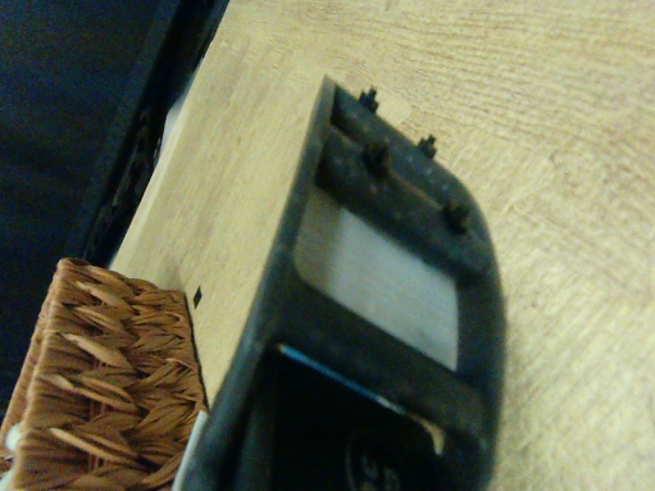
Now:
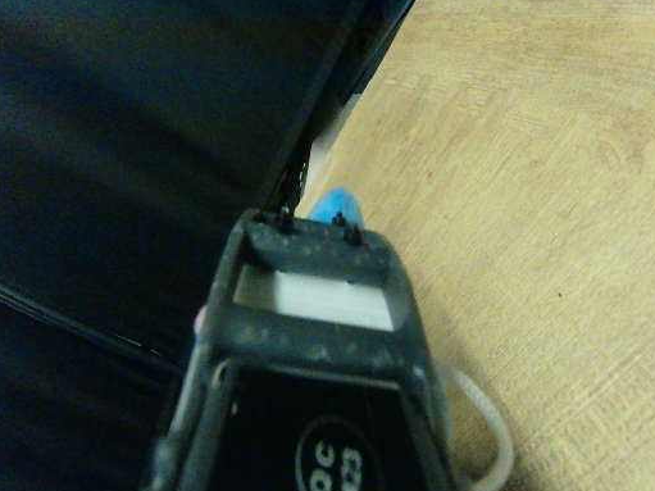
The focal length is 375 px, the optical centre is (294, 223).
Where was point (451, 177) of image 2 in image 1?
[255, 139]
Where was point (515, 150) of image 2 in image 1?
[296, 109]
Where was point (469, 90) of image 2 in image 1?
[273, 51]
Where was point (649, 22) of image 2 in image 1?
out of view
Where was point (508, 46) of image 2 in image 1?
[300, 6]
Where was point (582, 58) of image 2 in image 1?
[344, 15]
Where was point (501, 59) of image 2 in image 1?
[296, 19]
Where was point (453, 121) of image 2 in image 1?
[260, 83]
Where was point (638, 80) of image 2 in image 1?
[375, 34]
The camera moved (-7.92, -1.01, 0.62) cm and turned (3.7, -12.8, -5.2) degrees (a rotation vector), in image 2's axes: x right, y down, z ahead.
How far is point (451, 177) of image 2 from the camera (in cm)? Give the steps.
Match in image 1: (255, 139)
Lens distortion: small
With the camera's turn undone = (255, 139) rotated by (-3.7, 12.8, 5.2) degrees = (346, 165)
Parallax in x = 346 - 451 = -105 px
Pixels from centre = 346 - 294 = 52 px
Depth = (focal length * move right - pixels from centre * move ahead) / parallax = (375 * (-7.92) - 52 * 0.62) / (-105) = (-2970 - 32.24) / (-105) = -3002.24 / (-105) = 28.6 cm
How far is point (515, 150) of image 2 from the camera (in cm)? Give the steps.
Match in image 1: (296, 109)
Lens distortion: small
With the camera's turn undone = (296, 109) rotated by (-3.7, 12.8, 5.2) degrees = (390, 137)
Parallax in x = 390 - 515 = -125 px
Pixels from centre = 390 - 294 = 96 px
Depth = (focal length * move right - pixels from centre * move ahead) / parallax = (375 * (-7.92) - 96 * 0.62) / (-125) = (-2970 - 59.52) / (-125) = -3029.52 / (-125) = 24.2 cm
